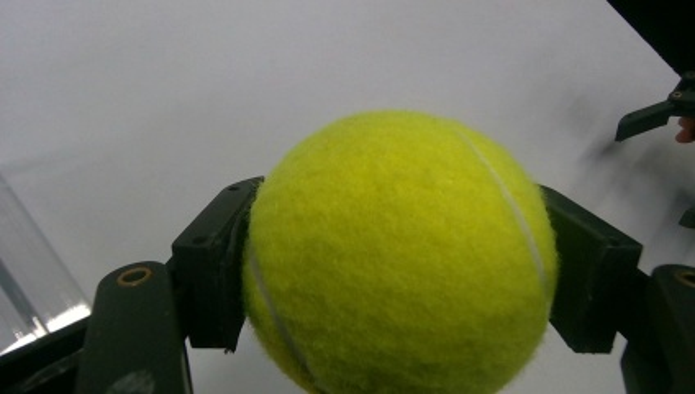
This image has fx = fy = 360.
the depth at the surface at 613,81?
[A] 1227 mm [B] 674 mm [C] 2234 mm [D] 370 mm
[D] 370 mm
Depth estimate for the surface at 253,164, please.
[A] 496 mm [B] 226 mm
[B] 226 mm
In this picture, how far from the camera is the ball near 402,253?
[A] 51 mm [B] 352 mm [C] 185 mm [D] 98 mm
[A] 51 mm
Next: the surface at 35,279 or the surface at 612,366, which is closer to the camera?
[A] the surface at 612,366 [B] the surface at 35,279
[B] the surface at 35,279
What depth would a depth sensor at the camera report for the surface at 672,207?
[A] 339 mm [B] 206 mm
[A] 339 mm
